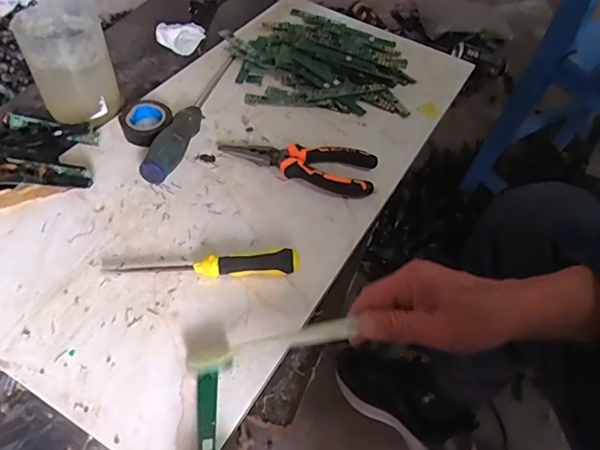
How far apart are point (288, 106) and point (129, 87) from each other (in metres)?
0.184

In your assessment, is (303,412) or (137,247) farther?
(303,412)

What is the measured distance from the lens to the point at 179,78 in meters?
0.555

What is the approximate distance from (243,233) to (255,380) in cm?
13.5

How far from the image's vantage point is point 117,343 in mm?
361

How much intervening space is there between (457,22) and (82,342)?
1094 millimetres

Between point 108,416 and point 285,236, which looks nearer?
point 108,416

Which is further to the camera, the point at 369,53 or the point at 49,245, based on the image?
the point at 369,53

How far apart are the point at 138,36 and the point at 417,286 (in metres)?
0.480

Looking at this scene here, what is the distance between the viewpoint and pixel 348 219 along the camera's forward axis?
44.6 cm

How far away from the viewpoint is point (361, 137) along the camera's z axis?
20.32 inches

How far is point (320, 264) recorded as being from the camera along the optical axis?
41.5 centimetres

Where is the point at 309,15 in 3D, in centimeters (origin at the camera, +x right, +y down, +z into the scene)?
(1.4, -28.7, 65.2)

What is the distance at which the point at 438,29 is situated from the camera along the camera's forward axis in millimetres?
1172

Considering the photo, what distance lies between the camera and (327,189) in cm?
46.4

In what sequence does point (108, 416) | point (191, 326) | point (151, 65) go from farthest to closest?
point (151, 65) > point (191, 326) > point (108, 416)

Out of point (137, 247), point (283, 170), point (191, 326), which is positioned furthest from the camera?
point (283, 170)

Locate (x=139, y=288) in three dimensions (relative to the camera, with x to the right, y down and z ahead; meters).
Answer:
(-0.129, 0.051, 0.390)

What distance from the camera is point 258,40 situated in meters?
0.608

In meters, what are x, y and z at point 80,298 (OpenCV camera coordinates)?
(-0.173, 0.057, 0.382)

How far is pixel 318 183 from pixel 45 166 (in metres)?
0.251

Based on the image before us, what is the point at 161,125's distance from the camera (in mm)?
488

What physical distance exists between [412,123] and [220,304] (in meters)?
0.303
